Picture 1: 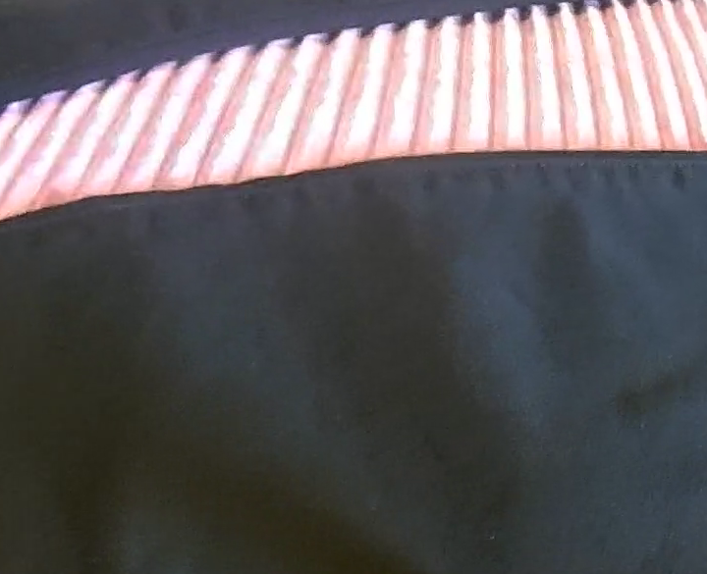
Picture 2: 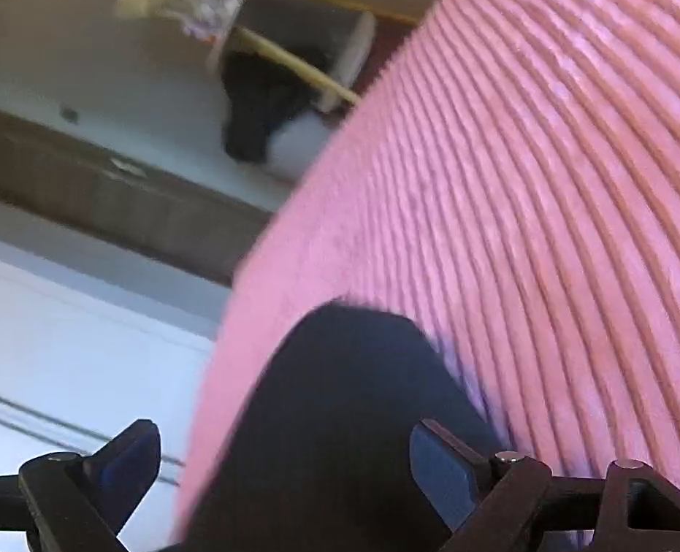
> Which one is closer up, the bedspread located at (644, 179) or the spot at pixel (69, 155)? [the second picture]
bedspread located at (644, 179)
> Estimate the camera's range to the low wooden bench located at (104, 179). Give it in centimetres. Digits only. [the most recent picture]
274.0
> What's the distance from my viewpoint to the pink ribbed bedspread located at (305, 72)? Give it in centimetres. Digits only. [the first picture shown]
25.6
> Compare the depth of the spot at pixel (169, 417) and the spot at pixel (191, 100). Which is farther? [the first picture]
spot at pixel (191, 100)
